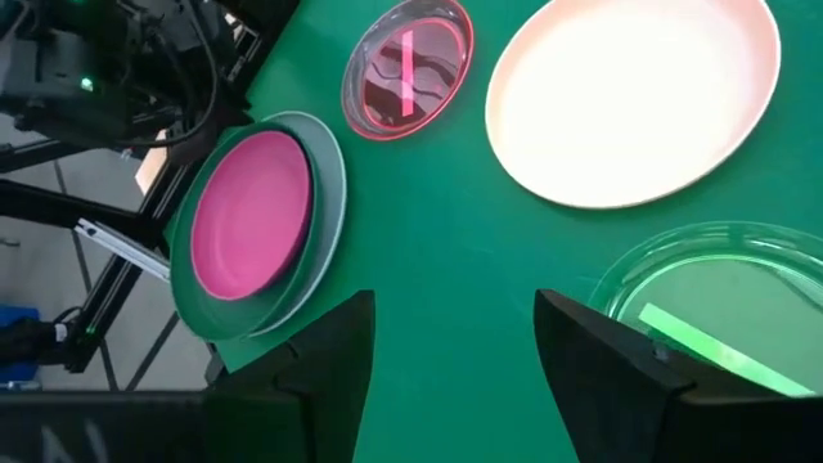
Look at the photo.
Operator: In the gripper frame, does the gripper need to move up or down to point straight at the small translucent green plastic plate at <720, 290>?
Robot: down
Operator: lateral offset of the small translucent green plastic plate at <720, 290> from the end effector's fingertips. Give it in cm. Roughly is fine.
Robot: right 17 cm
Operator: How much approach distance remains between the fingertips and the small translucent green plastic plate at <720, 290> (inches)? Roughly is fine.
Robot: 5 in
